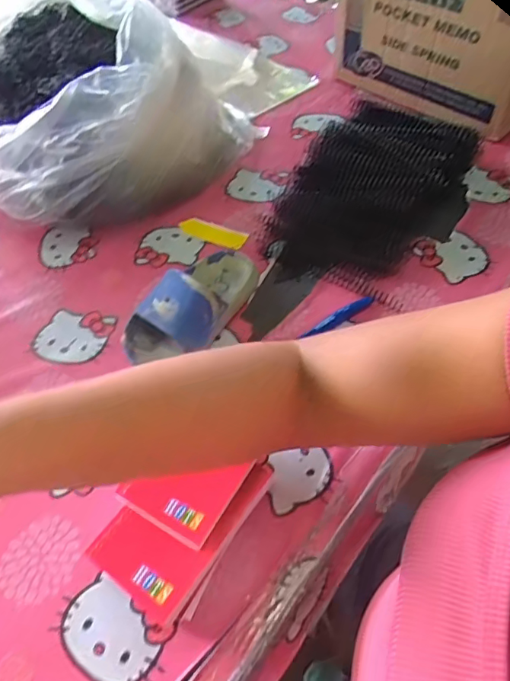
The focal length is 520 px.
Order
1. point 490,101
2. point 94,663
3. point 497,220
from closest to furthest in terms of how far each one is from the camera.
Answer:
point 94,663 → point 497,220 → point 490,101

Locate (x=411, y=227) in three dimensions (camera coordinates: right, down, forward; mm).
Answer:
(177, -128, 587)

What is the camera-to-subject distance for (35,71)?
59.3cm

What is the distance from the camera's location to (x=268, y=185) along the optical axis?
0.695m

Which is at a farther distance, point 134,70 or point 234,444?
point 134,70

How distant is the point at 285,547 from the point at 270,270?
306 mm

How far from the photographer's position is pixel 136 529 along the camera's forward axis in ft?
1.256

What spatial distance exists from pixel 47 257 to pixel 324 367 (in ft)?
1.539

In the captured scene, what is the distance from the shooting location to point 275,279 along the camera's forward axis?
603mm

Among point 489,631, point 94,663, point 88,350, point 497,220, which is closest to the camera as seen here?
point 489,631

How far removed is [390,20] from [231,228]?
0.364 metres

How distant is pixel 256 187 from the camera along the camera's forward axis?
2.295ft

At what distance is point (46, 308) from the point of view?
23.28 inches

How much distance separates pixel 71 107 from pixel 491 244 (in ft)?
1.608

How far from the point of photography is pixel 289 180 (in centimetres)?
65.3

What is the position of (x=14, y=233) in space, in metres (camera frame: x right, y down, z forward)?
(-0.313, -0.139, 0.677)

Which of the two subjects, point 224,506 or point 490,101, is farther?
point 490,101

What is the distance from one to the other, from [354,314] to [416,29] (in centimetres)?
42.6

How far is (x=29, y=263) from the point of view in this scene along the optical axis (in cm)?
63.9

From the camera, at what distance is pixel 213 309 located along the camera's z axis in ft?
1.711

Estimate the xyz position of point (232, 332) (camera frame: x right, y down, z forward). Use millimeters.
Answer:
(-24, -8, 550)

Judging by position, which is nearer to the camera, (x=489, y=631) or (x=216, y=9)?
(x=489, y=631)

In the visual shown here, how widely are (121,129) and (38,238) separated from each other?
0.187 meters
